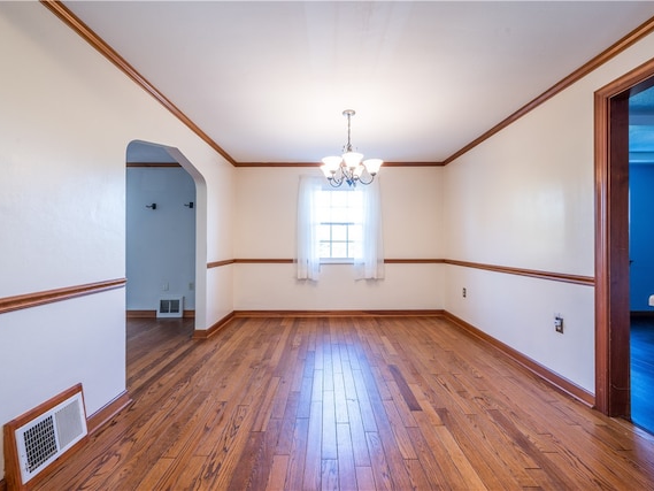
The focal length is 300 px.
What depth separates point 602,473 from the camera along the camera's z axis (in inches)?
59.1

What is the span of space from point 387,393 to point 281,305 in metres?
2.68

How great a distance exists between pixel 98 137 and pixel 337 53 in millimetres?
1606

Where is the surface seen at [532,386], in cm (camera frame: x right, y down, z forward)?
(163, 112, 241)

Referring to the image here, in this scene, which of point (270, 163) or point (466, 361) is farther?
point (270, 163)

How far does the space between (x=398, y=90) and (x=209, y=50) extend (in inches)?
55.9

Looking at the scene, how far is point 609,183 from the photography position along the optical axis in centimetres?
199

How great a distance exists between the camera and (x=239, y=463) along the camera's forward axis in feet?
5.10

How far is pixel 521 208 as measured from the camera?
2.89 metres

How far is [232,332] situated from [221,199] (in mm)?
1779

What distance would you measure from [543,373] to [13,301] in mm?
3541

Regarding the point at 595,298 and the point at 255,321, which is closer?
the point at 595,298

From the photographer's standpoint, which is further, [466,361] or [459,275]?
[459,275]

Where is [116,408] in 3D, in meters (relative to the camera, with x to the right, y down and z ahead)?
(-1.41, 1.10, 2.03)

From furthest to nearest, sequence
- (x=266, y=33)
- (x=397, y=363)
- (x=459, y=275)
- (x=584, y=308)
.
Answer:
(x=459, y=275) → (x=397, y=363) → (x=584, y=308) → (x=266, y=33)

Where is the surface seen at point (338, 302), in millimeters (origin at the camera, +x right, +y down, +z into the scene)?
(177, 891, 4700)

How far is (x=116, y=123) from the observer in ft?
6.80

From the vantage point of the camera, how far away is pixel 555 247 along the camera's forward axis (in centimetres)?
245

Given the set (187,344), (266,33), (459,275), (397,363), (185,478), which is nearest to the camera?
(185,478)

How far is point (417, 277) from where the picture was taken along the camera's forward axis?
4762 mm

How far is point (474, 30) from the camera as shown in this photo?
5.77 feet

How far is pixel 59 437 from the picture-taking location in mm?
1566

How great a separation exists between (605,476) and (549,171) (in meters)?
2.06
